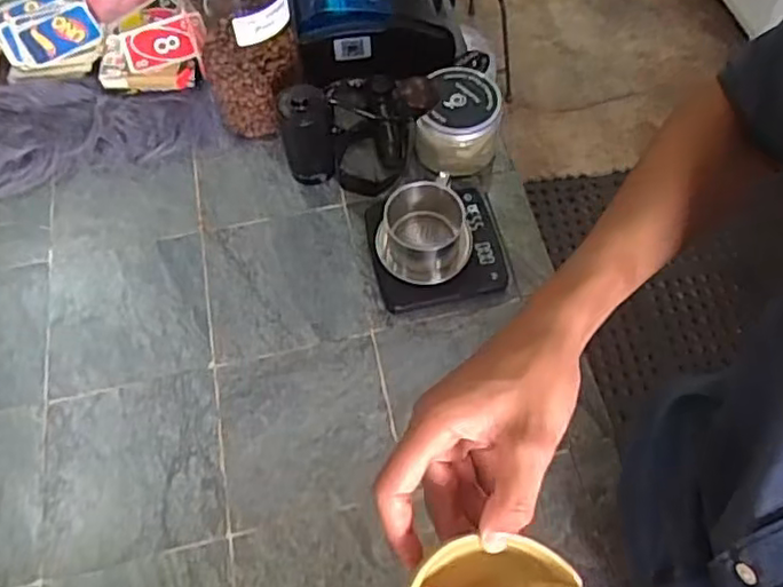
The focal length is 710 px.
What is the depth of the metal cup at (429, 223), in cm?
68.0
